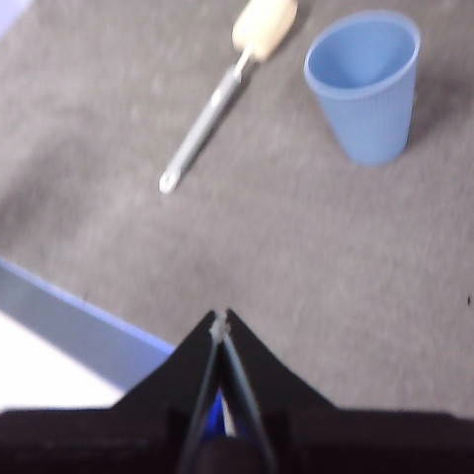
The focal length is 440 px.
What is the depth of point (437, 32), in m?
0.447
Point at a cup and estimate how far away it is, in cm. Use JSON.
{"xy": [358, 69], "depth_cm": 38.5}
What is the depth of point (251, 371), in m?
0.093
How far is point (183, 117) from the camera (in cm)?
53.7
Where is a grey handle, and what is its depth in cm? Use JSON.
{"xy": [223, 94], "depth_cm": 50.0}
